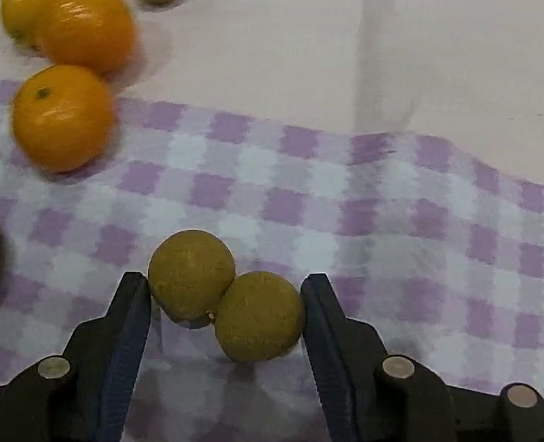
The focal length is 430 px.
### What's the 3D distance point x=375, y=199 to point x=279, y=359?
approximately 0.061 meters

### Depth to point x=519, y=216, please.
approximately 0.140 meters

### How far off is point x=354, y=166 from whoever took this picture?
approximately 0.148 meters

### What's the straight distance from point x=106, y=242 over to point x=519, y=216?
approximately 0.145 meters

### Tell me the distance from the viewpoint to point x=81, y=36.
approximately 0.130 meters

